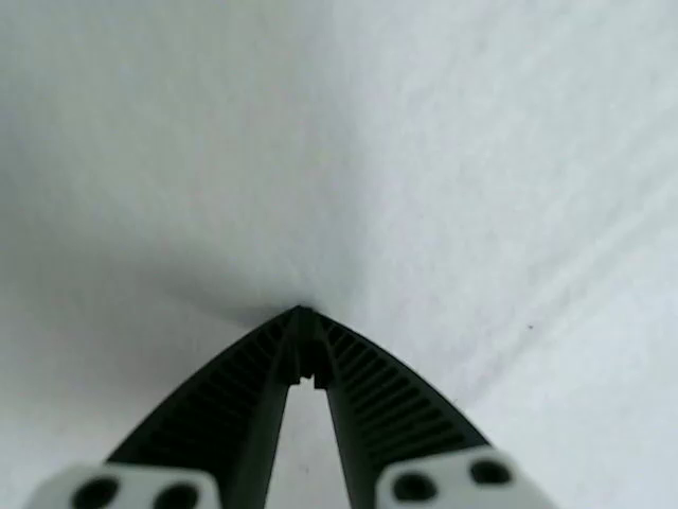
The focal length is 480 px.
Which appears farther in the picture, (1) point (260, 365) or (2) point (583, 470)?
(2) point (583, 470)

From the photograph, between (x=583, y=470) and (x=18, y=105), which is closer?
(x=18, y=105)

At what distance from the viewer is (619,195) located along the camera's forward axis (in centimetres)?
13.7

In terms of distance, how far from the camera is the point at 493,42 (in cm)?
11.7

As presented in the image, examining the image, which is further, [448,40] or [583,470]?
[583,470]

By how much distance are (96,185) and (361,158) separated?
6.9 centimetres

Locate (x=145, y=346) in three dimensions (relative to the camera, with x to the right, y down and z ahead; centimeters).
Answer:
(-5.5, 3.0, 14.7)

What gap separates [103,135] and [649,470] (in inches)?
8.97

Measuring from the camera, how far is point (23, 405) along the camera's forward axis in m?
0.154

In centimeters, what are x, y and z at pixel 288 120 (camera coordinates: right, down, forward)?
(-1.0, -3.2, 12.1)

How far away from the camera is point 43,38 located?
110mm

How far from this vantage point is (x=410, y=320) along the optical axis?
150 mm

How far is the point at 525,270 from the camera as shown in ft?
0.473

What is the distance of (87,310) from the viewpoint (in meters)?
0.141

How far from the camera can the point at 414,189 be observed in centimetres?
13.1

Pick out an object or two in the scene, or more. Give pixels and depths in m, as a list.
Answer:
- white table [424,159]: 0.128 m

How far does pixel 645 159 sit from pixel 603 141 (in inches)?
0.60

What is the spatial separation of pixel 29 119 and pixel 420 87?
96mm
